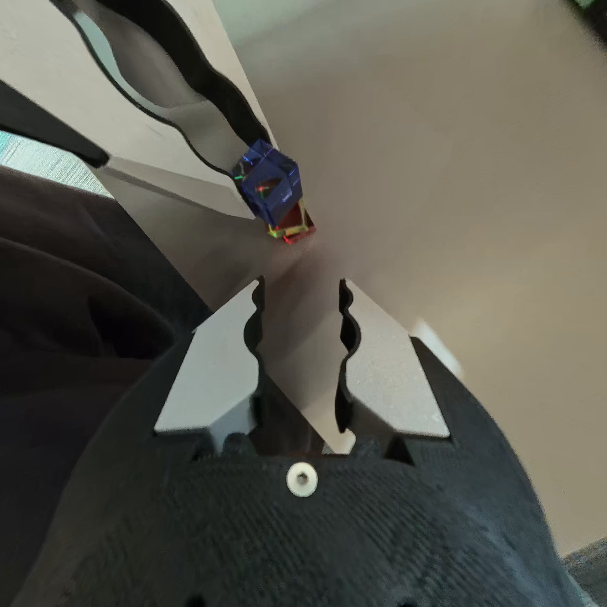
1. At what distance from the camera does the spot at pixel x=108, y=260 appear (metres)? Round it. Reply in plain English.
Estimated at 0.21 metres.
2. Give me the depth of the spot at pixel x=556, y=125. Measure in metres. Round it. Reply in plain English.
It's 0.17 metres away.
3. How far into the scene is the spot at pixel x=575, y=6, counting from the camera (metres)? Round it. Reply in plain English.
Approximately 0.16 metres.
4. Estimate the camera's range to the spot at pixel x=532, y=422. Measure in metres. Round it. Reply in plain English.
It's 0.19 metres away.
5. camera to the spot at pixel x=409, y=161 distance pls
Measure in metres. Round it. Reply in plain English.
0.19 metres or so.
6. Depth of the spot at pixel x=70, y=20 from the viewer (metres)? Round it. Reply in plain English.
That's 0.07 metres.
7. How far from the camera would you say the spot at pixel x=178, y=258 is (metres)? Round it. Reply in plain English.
Approximately 0.22 metres.
